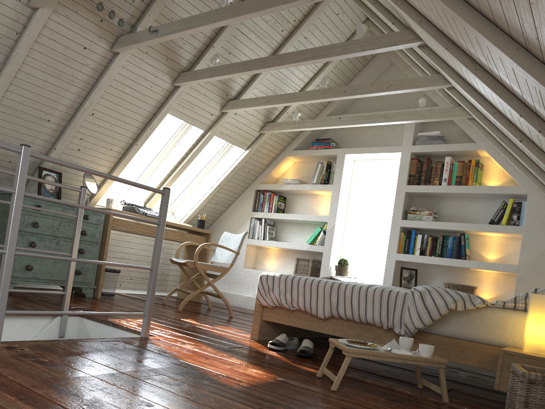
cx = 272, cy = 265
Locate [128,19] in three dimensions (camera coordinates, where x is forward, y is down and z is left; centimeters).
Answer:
(329, -173, 101)

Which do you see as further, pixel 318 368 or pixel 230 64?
pixel 230 64

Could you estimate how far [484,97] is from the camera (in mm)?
2483

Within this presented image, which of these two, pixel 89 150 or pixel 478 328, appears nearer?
pixel 478 328

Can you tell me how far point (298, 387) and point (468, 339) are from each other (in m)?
0.95

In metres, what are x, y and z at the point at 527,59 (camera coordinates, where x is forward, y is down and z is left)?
(1.27, -0.56, -0.69)

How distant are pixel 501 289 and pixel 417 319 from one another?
2.18 meters

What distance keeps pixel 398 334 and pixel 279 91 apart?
3.00m

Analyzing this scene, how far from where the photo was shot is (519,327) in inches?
85.4

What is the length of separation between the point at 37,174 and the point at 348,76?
123 inches

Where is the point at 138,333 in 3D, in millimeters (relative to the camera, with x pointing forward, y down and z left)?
(2739, 396, 786)

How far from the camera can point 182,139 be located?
4662 mm

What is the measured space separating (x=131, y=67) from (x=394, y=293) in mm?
2649

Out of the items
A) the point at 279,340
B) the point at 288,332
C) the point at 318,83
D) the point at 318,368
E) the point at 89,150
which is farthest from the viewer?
the point at 318,83

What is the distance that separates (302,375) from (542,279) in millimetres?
2577

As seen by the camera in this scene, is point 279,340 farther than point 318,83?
No

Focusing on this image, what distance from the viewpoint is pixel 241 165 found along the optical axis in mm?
5193

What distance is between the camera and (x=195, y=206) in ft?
17.6

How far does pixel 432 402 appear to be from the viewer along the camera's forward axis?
2.00 m

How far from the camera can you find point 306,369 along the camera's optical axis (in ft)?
7.64

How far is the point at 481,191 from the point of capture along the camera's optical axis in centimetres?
404

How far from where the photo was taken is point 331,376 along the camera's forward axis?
6.63 feet

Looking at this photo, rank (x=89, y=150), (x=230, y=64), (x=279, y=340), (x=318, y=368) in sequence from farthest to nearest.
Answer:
(x=89, y=150), (x=230, y=64), (x=279, y=340), (x=318, y=368)
